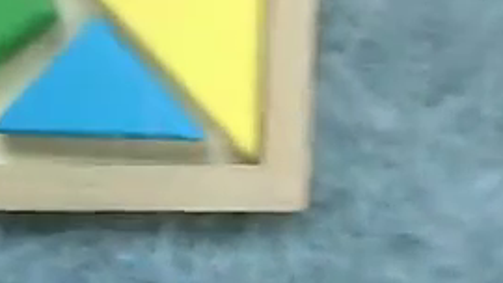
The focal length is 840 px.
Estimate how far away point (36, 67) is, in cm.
18.5
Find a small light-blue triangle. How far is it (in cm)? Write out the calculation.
Location: (99, 94)
Edge pixels: (96, 136), (100, 20)
Size in pixels = sqrt((100 - 96)^2 + (136 - 20)^2) = 116 px
Actual size: about 2.4 cm
Distance from the camera = focal length * actual size / size in pixels = 840 * 2.4 / 116 = 17.4 cm
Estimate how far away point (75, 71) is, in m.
0.176
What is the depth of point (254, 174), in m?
0.175
